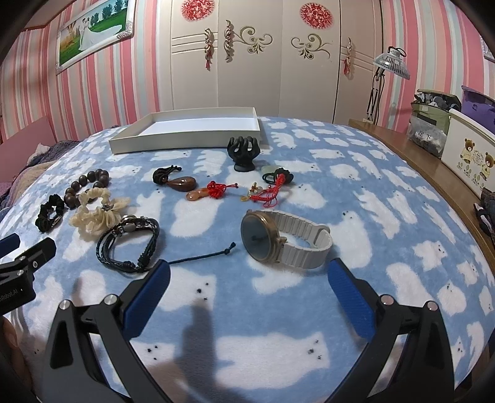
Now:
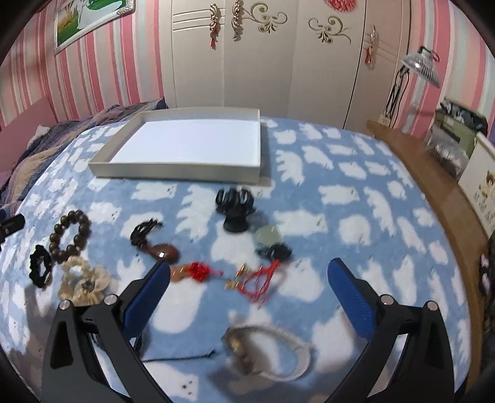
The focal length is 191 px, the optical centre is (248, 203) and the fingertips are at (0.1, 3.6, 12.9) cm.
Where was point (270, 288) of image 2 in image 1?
[279, 199]
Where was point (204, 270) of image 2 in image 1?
[221, 185]
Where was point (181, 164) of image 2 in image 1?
[194, 132]
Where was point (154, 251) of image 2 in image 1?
[175, 182]
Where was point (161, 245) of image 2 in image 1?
[181, 177]
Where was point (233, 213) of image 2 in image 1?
[242, 151]
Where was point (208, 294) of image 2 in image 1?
[225, 205]
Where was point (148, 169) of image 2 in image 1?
[166, 139]
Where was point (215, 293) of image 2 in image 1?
[231, 204]
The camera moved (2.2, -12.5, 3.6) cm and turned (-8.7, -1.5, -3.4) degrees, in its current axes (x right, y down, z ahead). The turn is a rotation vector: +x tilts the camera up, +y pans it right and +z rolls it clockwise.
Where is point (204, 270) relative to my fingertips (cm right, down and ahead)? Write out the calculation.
Match in image 1: (221, 185)
Lens distortion: small
Without the rotation = (221, 185) rotated by (8.7, 1.5, 3.4) degrees = (227, 154)
Disparity in y = 154 − 270 = -116 px
Pixels from centre = 154 − 203 = -49 px
Depth = (focal length × move down − pixels from centre × move ahead) / disparity = (191 × (-12.5) − (-49) × 3.6) / (-116) = (-2387.5 − (-176.4)) / (-116) = -2211.1 / (-116) = 19.1 cm
Right of the camera ≈ -4.7 cm
Down from the camera ≈ 7.1 cm
From the fingertips = (right, down, depth) − fingertips = (-4.7, 7.1, 19.1) − (0.1, 3.6, 12.9) = (-4.8, 3.5, 6.2) cm
Between the fingers? no
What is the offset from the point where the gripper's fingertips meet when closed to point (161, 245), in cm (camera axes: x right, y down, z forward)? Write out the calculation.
Match in image 1: (181, 177)
Lens distortion: small
Without the rotation = (181, 177) rotated by (8.7, 1.5, 3.4) degrees = (187, 143)
Disparity in y = 143 − 245 = -102 px
Pixels from centre = 143 − 203 = -60 px
Depth = (focal length × move down − pixels from centre × move ahead) / disparity = (191 × (-12.5) − (-60) × 3.6) / (-102) = (-2387.5 − (-216)) / (-102) = -2171.5 / (-102) = 21.3 cm
Right of the camera ≈ -10.7 cm
Down from the camera ≈ 5.1 cm
From the fingertips = (right, down, depth) − fingertips = (-10.7, 5.1, 21.3) − (0.1, 3.6, 12.9) = (-10.8, 1.5, 8.4) cm
Between the fingers? no
